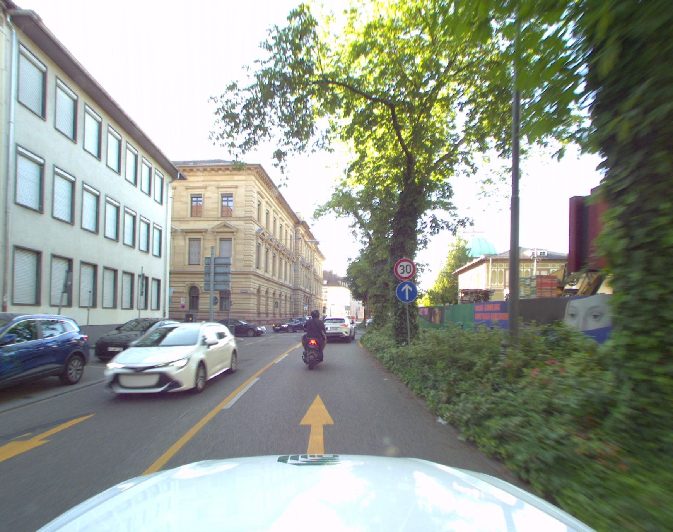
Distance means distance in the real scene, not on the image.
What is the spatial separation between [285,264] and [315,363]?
43379 millimetres

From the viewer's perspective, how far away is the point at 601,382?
139 inches

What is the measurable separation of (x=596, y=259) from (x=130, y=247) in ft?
71.4

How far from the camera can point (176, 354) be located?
23.5ft

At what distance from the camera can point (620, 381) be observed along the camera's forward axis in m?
3.24

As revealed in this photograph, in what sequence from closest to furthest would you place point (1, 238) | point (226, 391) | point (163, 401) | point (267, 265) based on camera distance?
point (163, 401) → point (226, 391) → point (1, 238) → point (267, 265)

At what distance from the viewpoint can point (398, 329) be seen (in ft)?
38.2

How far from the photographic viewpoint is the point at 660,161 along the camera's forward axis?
3.23 m

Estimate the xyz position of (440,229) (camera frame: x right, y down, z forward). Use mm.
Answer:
(3238, -1095, 12542)

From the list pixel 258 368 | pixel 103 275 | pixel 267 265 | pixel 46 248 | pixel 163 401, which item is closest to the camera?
pixel 163 401

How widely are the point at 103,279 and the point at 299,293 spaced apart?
42481 millimetres

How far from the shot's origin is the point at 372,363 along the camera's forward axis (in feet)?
37.9

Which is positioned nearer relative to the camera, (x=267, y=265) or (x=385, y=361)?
(x=385, y=361)

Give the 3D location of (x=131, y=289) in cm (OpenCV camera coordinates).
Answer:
(-1167, 129, 2031)

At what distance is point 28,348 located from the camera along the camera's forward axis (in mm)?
6632

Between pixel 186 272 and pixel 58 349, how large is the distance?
31.0m

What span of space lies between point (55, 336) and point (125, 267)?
13.3m

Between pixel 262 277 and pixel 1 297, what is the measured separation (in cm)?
2959

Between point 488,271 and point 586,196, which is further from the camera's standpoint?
point 488,271

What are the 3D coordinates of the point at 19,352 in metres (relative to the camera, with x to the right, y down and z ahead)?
(-5.98, 1.58, 6.43)

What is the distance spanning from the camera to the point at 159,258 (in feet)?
78.5

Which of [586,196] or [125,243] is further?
[125,243]

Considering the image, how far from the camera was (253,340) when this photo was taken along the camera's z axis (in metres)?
23.8
